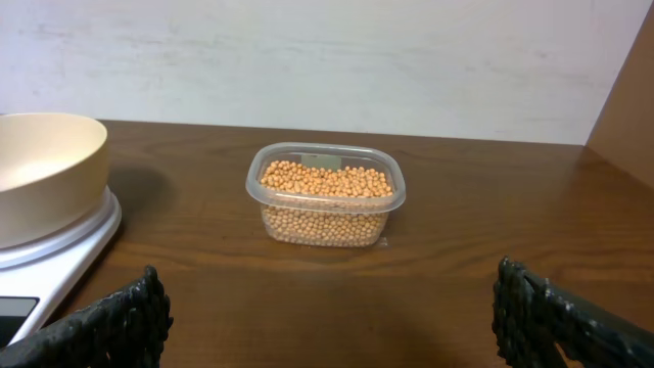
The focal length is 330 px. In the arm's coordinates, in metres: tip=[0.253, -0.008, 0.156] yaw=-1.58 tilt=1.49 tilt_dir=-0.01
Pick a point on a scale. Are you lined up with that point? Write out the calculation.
Scale: pixel (44, 265)
Spot straight below the gripper: below the image
Error right in the image ≈ -0.230 m
Error up in the image ≈ 0.140 m
Image right, in the arm's axes = (cos(yaw), sin(yaw)) = (cos(-1.58), sin(-1.58)) = (-0.009, -1.000)
Image up, in the arm's axes = (-sin(yaw), cos(yaw)) = (1.000, -0.009)
Move = error right * image right + error up * image up = -0.230 * (-0.009, -1.000) + 0.140 * (1.000, -0.009) = (0.142, 0.229) m
Target = tip + move = (0.253, -0.008) + (0.142, 0.229) = (0.395, 0.221) m
Distance to move = sqrt(0.142^2 + 0.229^2) = 0.269 m
Lined up (within 0.02 m)? 0.269 >= 0.02, so no
